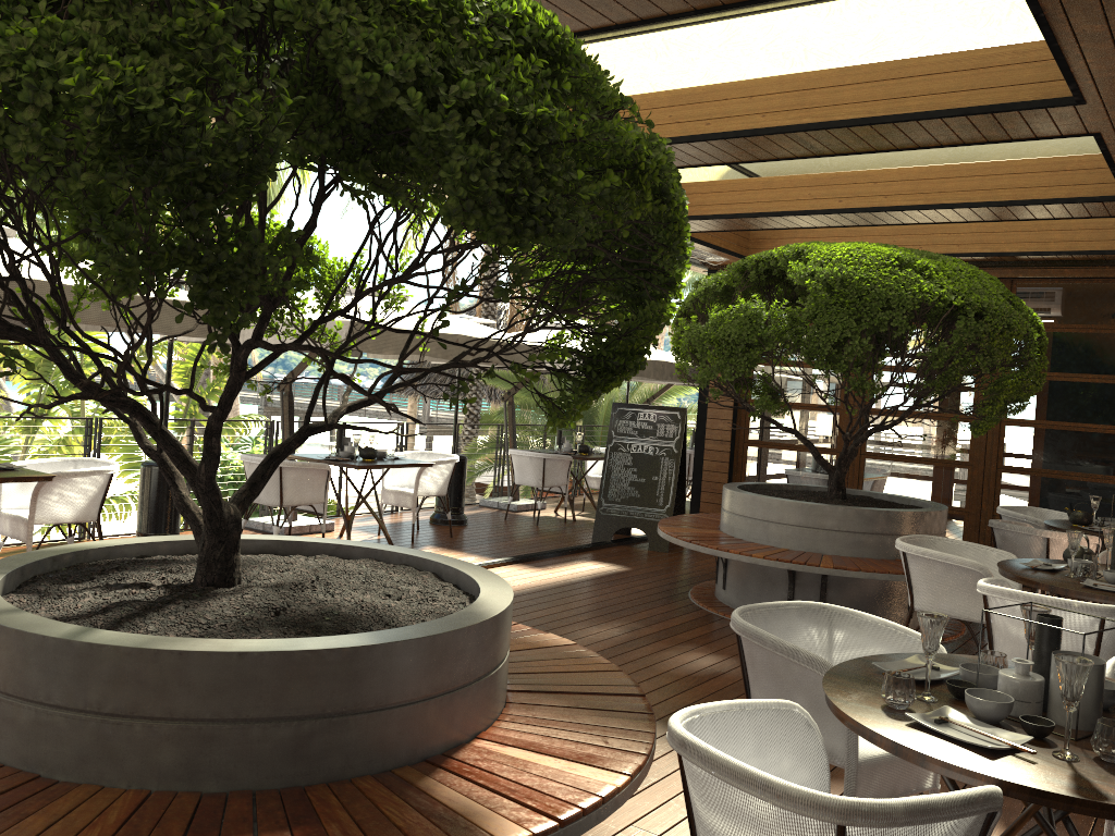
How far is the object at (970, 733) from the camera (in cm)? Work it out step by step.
Edge pixels: (922, 712), (1034, 753)
True size ~ 28.7 cm
Apparent size = sqrt((1034 - 922)**2 + (753 - 712)**2) = 119 px
Focal length ~ 970 px
Distance from the camera = focal length * true size / apparent size = 970 * 28.7 / 119 = 233.9 cm
